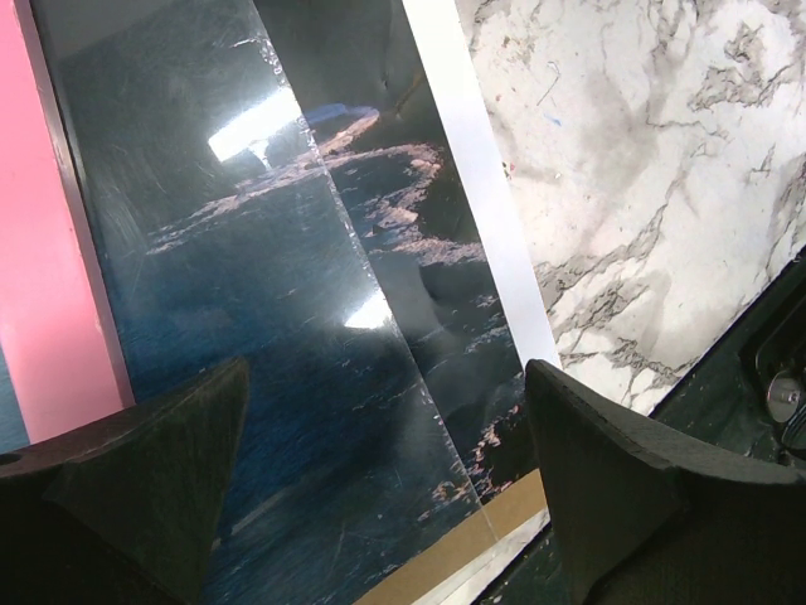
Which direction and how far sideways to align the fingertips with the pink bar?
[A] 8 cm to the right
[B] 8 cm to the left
[B]
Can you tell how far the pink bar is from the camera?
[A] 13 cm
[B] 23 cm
[A]
